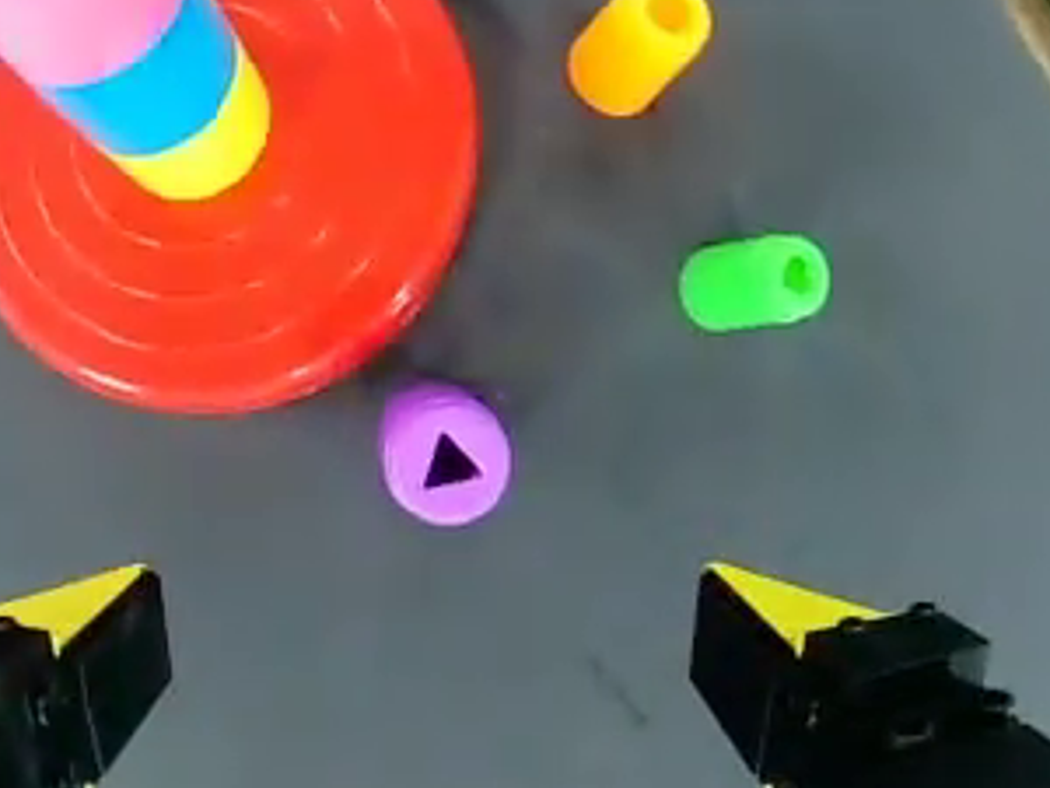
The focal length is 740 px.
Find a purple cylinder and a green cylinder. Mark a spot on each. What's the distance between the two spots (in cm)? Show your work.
Purple cylinder: pixel (446, 453), depth: about 18.1 cm
Green cylinder: pixel (750, 285), depth: about 19.9 cm
Gap in the image plane: about 9.6 cm
Depth gap = 19.9 - 18.1 = 1.8 cm
Straight-line distance = sqrt(gap in the image plane^2 + depth gap^2) = sqrt(9.6^2 + 1.8^2) = 9.8 cm
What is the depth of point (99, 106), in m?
0.125
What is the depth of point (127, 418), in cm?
22.0
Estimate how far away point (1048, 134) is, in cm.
25.6
